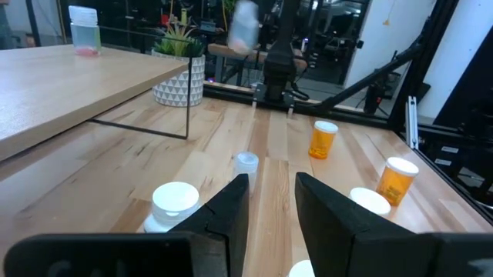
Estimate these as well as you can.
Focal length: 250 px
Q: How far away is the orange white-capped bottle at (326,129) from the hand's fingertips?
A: 0.388 meters
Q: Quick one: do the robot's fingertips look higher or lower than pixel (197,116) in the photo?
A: lower
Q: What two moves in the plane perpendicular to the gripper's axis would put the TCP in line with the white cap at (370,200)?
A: 0.126 meters right; 0.102 meters down
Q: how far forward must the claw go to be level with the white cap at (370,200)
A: 0.143 meters
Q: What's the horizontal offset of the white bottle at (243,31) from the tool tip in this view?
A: 0.018 meters left
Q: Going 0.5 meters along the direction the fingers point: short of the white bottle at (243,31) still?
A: no
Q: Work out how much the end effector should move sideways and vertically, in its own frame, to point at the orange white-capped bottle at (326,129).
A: 0.134 meters right; 0.084 meters down
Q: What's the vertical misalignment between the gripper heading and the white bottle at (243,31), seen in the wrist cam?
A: 0.080 meters up
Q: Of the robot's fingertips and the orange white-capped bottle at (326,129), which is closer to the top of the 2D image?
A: the orange white-capped bottle at (326,129)
